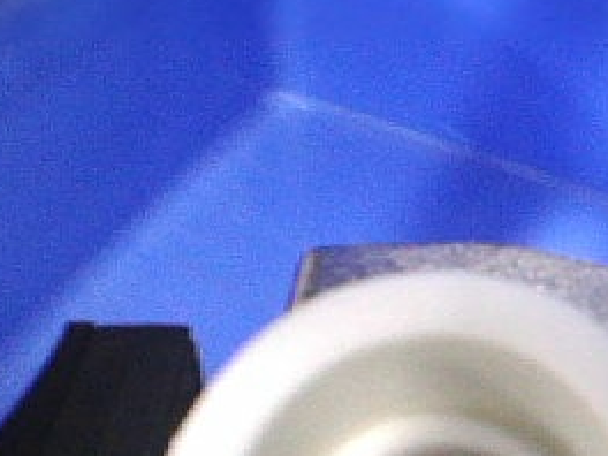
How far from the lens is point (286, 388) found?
102 mm

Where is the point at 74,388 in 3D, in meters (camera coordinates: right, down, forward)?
(-0.020, 0.014, 0.105)

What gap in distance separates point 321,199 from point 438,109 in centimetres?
8.4

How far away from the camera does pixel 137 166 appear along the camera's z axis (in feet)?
1.794

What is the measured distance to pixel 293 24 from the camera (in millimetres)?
614

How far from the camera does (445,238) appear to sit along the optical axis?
22.17 inches

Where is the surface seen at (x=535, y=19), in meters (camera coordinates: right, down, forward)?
(0.115, -0.104, 0.553)

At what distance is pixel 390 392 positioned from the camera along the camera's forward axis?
0.105 metres

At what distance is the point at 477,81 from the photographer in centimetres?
58.8

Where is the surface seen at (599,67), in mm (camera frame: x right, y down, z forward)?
(147, -79, 552)

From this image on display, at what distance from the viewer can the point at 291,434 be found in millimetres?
102

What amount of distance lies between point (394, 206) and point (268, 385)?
47.9cm

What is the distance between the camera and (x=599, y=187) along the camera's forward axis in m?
0.581

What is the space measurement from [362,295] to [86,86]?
40.7 cm

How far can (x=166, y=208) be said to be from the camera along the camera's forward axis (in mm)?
572

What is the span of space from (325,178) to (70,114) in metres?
0.150

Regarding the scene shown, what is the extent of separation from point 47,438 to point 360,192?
490 millimetres

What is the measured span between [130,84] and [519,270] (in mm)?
424
